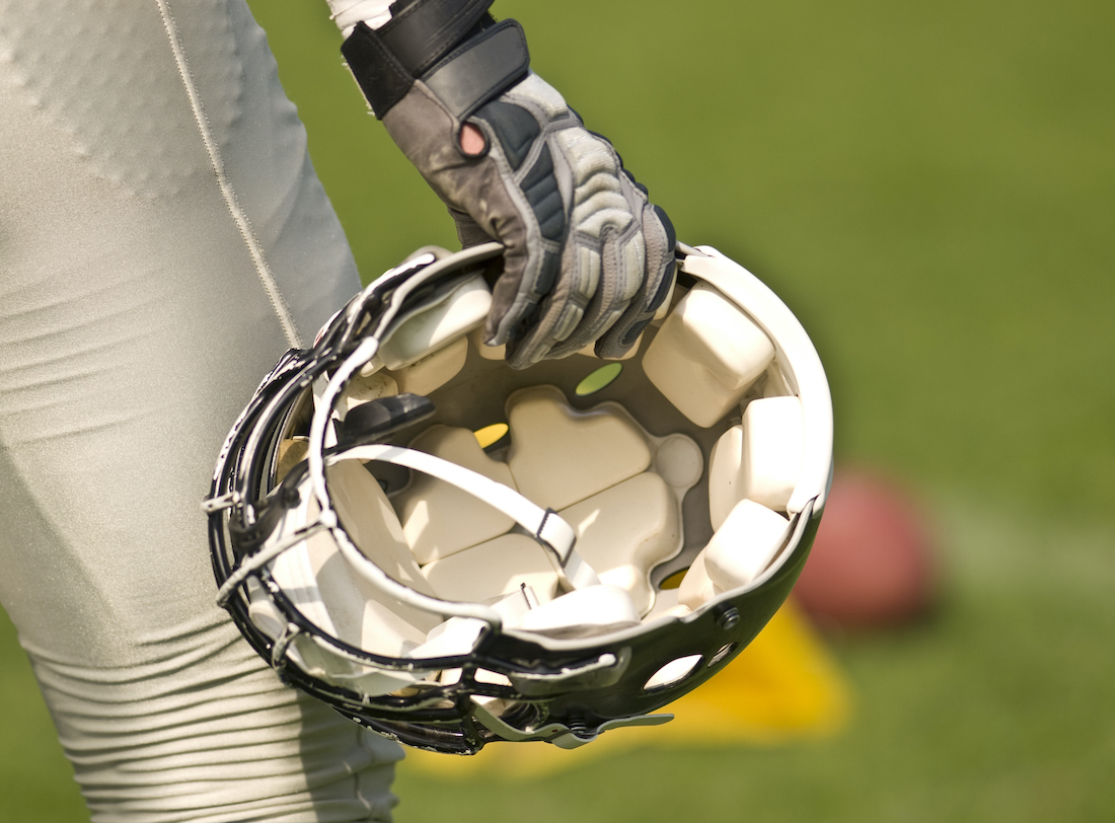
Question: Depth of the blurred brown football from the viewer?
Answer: Approximately 1.93 m.

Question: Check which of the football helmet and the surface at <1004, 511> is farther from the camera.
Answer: Farther: the surface at <1004, 511>

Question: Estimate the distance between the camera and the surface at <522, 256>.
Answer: Looks like 0.93 m.

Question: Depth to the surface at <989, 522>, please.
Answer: Maybe 2.23 m.

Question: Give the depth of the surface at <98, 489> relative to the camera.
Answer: Close to 0.99 m.

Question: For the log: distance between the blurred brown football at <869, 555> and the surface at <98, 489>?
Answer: ~1.11 m

